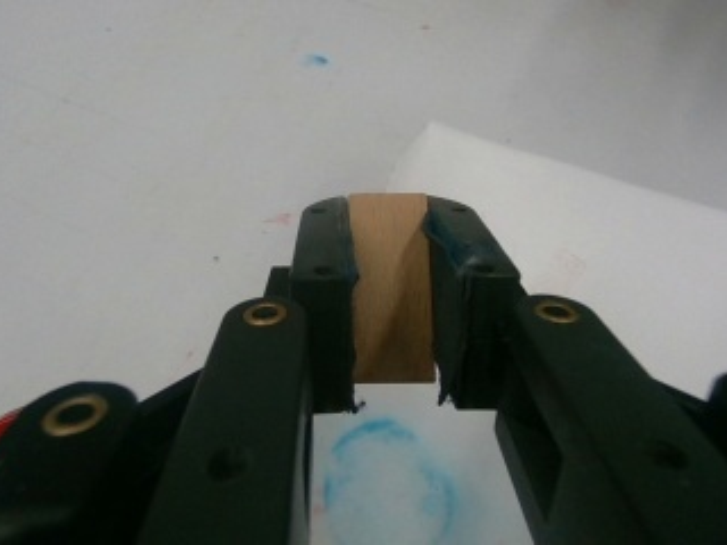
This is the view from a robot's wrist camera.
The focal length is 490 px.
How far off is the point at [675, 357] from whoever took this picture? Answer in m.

Around 0.184m.

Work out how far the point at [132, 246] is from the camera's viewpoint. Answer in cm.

Approximately 22.4cm.

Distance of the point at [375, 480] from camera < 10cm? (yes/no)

no

